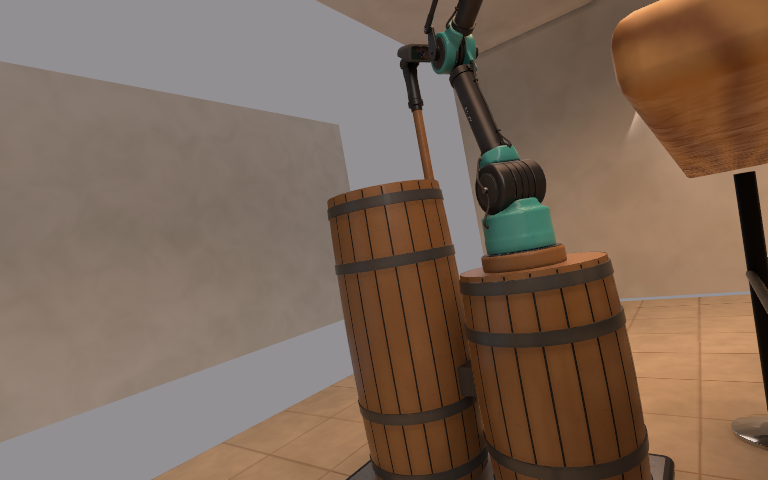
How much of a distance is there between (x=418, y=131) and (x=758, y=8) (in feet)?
4.000

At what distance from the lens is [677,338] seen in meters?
2.510

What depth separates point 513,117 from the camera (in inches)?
169.50

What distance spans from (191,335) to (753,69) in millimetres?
4382

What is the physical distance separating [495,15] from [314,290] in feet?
11.776

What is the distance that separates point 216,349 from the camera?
163.08 inches

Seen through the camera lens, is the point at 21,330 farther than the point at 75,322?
No

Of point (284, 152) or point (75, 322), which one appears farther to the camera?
point (284, 152)

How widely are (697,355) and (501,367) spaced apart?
1891 millimetres

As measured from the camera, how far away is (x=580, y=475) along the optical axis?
874 millimetres

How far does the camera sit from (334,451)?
1.840 m

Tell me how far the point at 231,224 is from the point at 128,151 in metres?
1.166

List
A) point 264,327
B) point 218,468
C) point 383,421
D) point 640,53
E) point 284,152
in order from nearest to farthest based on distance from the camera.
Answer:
point 640,53, point 383,421, point 218,468, point 264,327, point 284,152

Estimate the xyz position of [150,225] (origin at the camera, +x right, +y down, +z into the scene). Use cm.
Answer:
(-214.5, -13.3, 382.9)

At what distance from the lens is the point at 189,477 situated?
1.839 metres

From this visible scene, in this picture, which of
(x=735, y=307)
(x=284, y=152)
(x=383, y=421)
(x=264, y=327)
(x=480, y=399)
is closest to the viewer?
(x=480, y=399)

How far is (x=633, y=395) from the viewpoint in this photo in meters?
0.921

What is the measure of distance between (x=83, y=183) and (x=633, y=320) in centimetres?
447.8

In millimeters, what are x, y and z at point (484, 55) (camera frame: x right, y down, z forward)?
(1068, -1961, 4430)

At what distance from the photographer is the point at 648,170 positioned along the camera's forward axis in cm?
364.4

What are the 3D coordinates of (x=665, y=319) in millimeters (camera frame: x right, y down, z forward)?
(1991, 562, 2948)

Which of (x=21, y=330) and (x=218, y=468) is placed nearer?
(x=218, y=468)

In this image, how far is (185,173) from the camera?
4168mm
